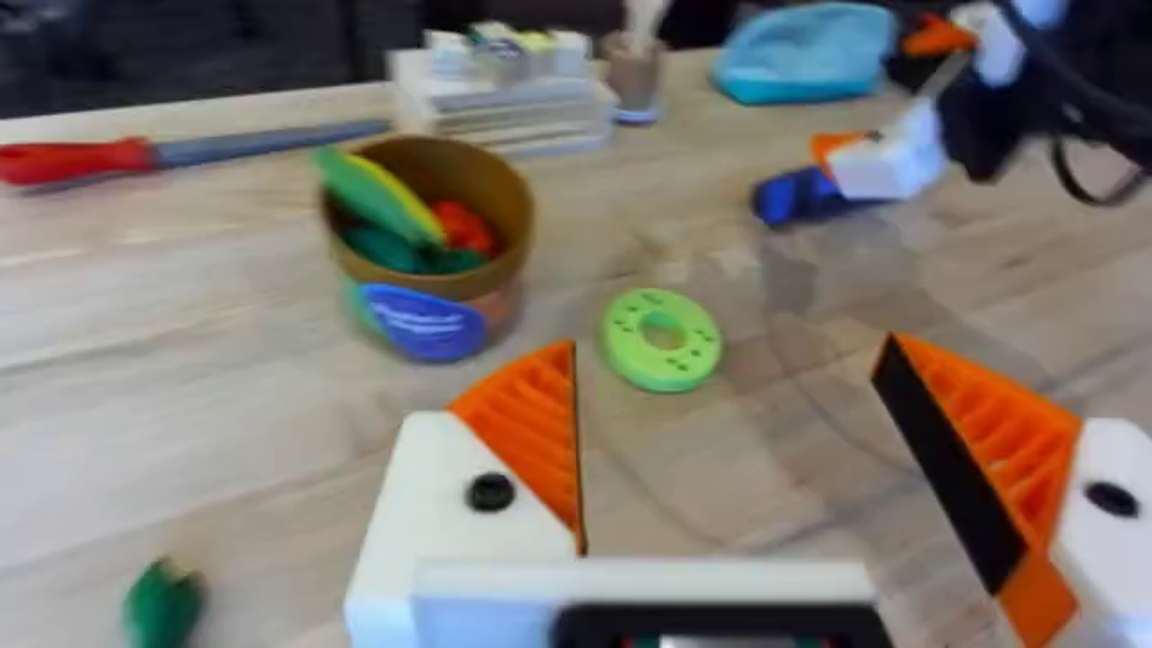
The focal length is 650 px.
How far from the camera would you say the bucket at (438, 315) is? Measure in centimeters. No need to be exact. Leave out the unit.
41
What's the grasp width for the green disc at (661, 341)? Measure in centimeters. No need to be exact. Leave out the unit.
9
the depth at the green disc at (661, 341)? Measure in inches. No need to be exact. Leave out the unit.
20
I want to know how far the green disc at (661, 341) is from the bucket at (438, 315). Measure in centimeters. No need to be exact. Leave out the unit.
18
